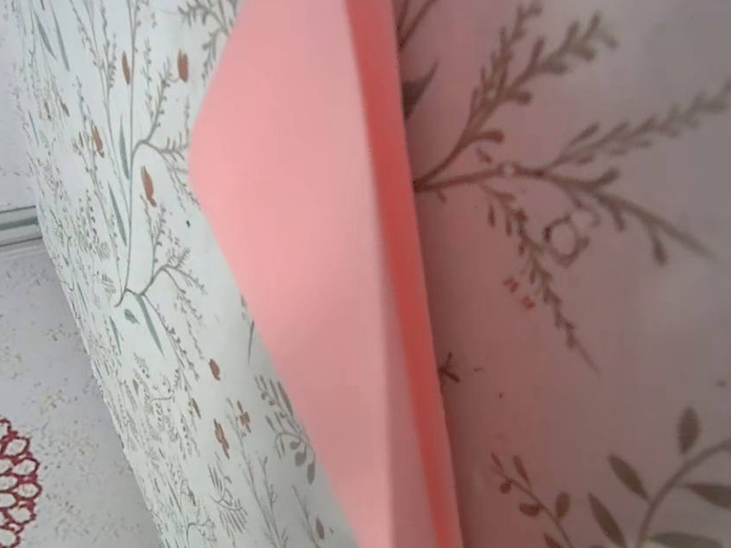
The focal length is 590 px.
Which is the more distant of pixel x=632, y=202 and pixel x=48, y=444?
pixel x=48, y=444

How far back from the lens is pixel x=545, y=419? (Unit: centimetres) Digits only.
8.9

Pixel x=456, y=368 — depth? (Unit: centimetres) Digits only.
10.5

Farther one, pixel x=25, y=47 or pixel x=727, y=441?
pixel x=25, y=47

For this image, determine the depth of pixel x=3, y=123. (Unit: centimetres) Digits only.
59.0

